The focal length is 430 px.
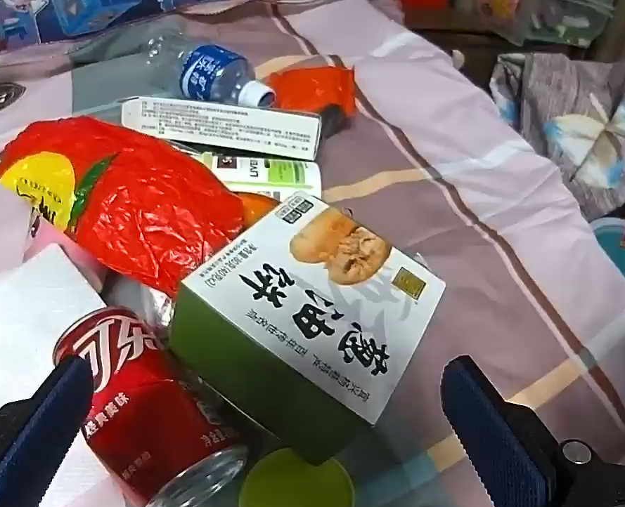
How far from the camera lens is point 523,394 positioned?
234mm

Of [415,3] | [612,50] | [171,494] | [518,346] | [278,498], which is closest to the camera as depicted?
[171,494]

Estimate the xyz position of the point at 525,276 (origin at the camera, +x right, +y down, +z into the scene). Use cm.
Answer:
(16.0, 1.8, 29.5)

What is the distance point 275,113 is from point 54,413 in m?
0.260

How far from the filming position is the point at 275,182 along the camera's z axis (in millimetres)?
268

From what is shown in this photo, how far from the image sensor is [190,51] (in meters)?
0.372

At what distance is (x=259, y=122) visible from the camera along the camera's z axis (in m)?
0.300

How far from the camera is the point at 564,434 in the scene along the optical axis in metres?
0.216

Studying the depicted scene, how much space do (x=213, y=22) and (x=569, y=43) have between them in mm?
706

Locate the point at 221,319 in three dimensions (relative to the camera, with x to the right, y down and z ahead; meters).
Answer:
(-0.035, 0.026, 0.165)

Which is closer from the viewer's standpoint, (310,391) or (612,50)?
(310,391)

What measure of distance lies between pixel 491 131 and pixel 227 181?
279 millimetres

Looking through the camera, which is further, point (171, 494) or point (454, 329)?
point (454, 329)

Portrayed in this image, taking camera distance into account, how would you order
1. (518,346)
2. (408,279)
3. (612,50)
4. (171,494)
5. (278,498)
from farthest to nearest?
(612,50)
(518,346)
(408,279)
(278,498)
(171,494)

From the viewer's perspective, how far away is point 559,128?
508 mm

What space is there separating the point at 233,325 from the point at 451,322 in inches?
6.24

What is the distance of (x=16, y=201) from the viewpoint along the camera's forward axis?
0.295m

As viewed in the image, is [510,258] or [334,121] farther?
[334,121]

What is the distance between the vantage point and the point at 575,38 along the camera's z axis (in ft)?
2.277

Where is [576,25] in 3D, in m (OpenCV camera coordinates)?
(0.557, -0.453, 0.672)

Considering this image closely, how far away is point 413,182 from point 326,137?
91 millimetres

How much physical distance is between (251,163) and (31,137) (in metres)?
0.153

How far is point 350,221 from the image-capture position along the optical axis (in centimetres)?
22.6
